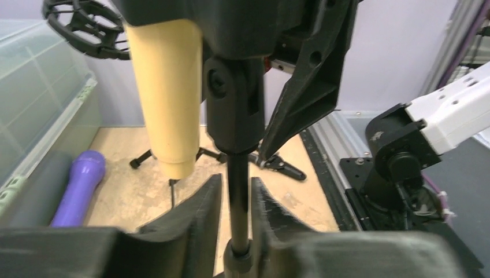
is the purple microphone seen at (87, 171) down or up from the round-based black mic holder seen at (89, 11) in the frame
Down
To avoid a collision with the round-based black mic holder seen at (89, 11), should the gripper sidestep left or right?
Right
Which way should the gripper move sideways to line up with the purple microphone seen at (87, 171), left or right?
Left
